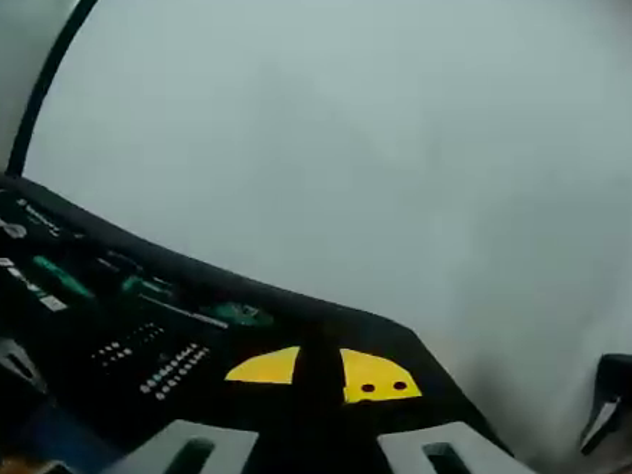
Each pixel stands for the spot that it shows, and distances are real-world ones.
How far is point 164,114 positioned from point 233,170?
0.24 meters

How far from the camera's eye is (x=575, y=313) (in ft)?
1.84

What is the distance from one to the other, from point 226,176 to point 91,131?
463mm

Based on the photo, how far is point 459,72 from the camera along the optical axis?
57.7 centimetres

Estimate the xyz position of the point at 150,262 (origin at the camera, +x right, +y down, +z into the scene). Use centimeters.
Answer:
(-22.3, 3.9, 36.9)

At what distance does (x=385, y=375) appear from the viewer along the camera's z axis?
9.1cm

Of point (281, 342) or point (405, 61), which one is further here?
point (405, 61)

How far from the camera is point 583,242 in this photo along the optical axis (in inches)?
21.90

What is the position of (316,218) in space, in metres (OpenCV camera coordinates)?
(0.000, -0.037, 0.607)

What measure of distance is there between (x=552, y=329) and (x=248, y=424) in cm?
80.9

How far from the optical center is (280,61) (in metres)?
0.60

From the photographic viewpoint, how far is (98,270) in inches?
10.23

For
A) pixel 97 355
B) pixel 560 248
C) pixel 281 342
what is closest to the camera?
pixel 97 355

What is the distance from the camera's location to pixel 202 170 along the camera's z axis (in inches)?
24.43

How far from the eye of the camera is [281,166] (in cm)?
60.9

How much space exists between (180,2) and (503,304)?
3.807 feet

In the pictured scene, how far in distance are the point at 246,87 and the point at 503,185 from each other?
0.61m

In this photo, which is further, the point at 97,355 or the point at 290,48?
the point at 290,48

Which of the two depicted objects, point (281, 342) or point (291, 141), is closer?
point (281, 342)

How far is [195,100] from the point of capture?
0.62 metres

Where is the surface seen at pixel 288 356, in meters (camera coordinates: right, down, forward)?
(-0.010, 0.043, 0.103)

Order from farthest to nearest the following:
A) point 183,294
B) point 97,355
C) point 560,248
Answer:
point 560,248
point 183,294
point 97,355

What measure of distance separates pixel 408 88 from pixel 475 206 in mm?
296
